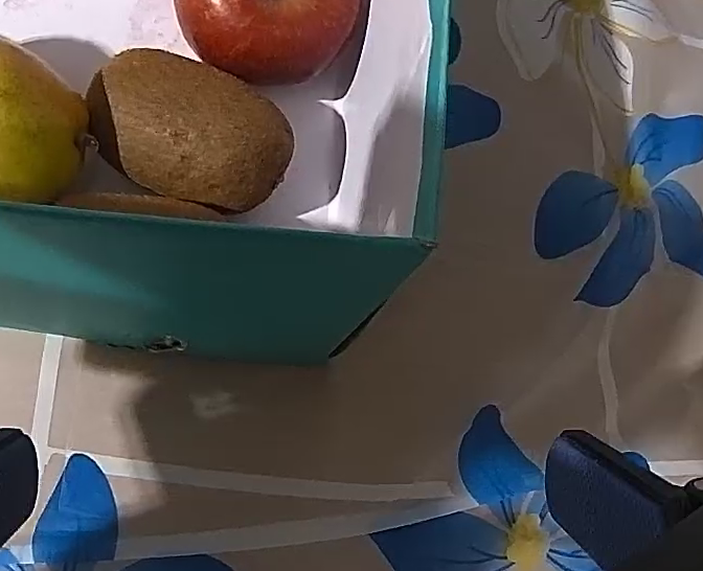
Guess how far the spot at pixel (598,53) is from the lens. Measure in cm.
32.7 cm or so.
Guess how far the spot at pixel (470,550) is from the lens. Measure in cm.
24.6 cm or so.
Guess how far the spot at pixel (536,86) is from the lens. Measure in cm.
31.3 cm or so.
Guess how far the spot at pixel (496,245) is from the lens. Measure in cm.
28.4 cm or so.
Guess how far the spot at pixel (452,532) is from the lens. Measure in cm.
24.6 cm or so.
